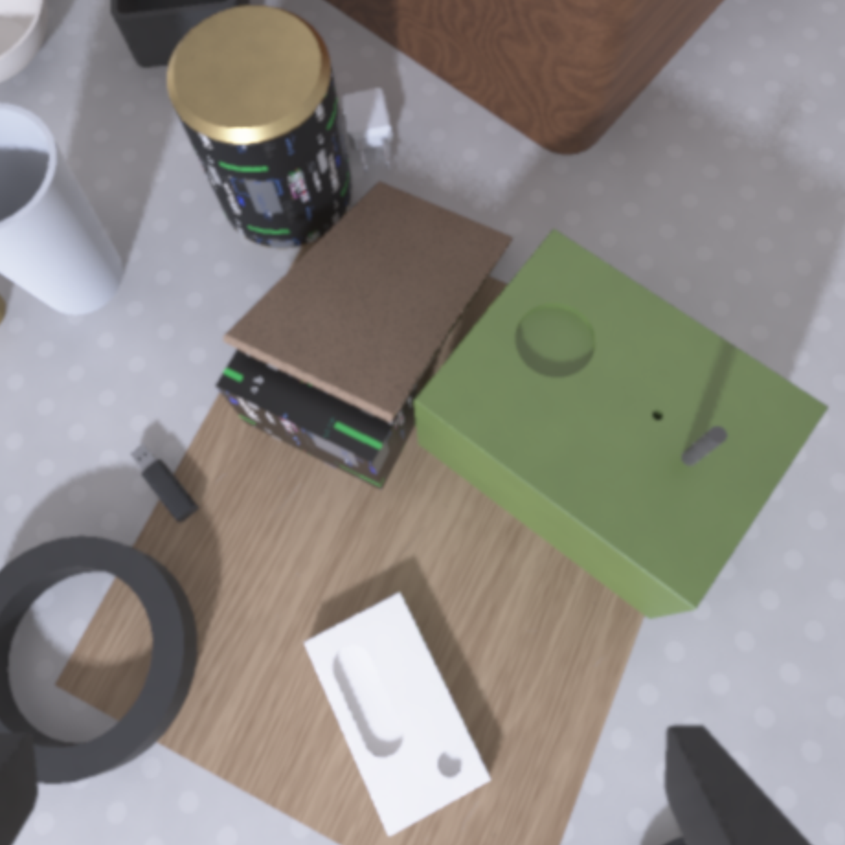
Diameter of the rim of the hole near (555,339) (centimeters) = 3.4
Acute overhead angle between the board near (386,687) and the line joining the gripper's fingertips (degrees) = 64
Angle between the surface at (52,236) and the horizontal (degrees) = 85
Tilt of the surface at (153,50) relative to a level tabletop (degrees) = 90
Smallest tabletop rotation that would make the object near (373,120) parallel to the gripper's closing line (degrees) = 80
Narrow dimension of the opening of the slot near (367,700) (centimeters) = 1.8
